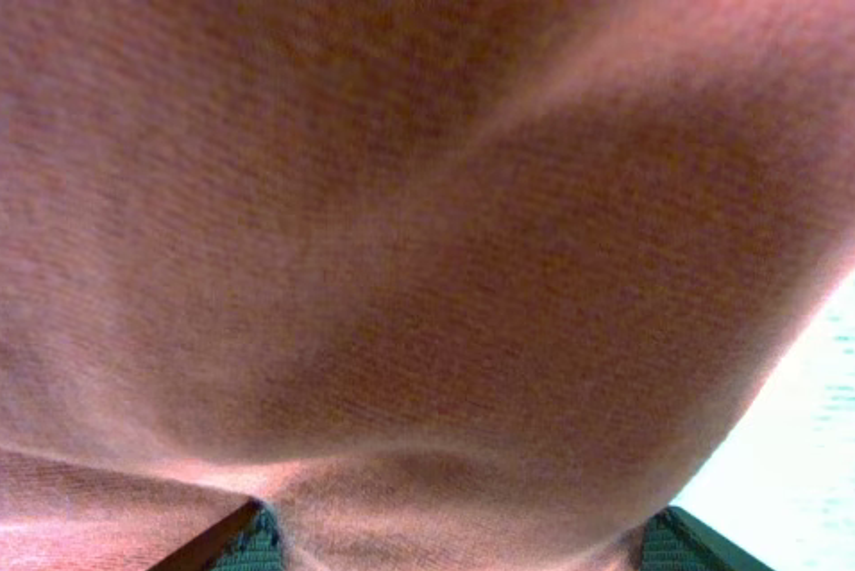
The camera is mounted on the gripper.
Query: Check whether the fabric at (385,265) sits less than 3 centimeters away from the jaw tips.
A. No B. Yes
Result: A
